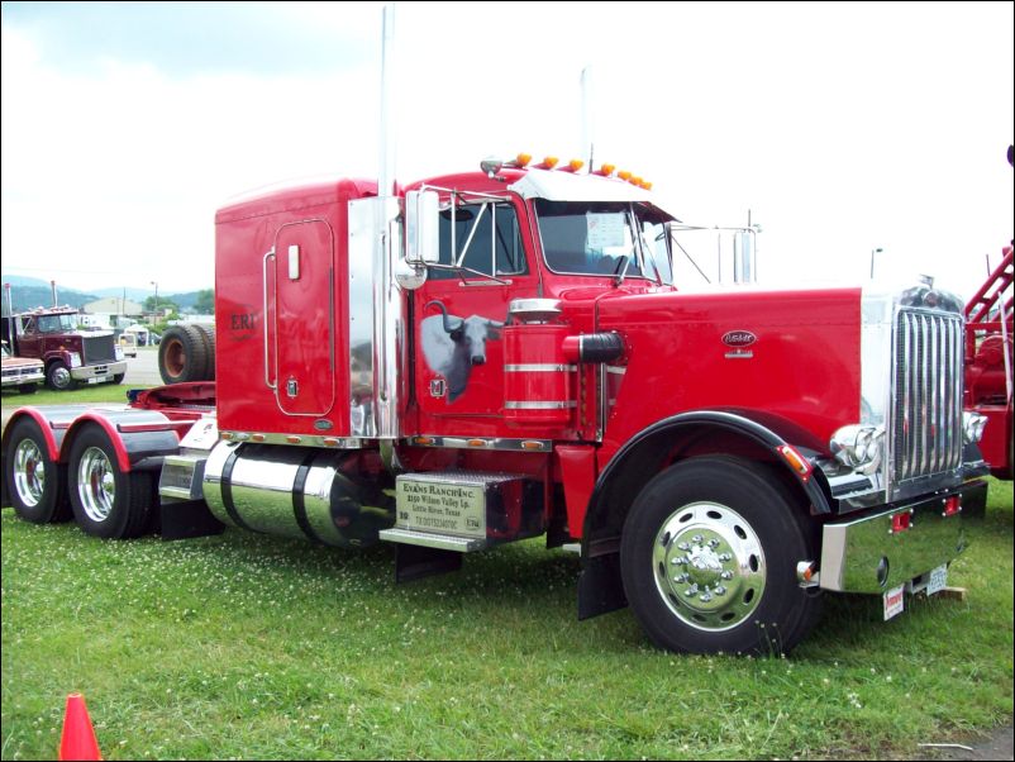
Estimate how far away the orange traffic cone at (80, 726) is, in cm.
349.6
